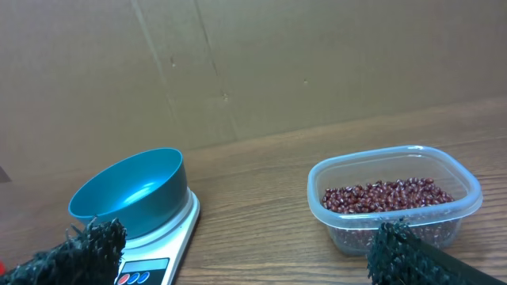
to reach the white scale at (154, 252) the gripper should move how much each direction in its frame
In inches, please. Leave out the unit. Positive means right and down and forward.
-5.2, 8.1, 6.9
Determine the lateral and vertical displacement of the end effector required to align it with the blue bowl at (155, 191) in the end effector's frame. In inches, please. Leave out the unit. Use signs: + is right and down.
-4.8, 4.8
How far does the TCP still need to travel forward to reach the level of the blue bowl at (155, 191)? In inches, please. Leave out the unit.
7.8
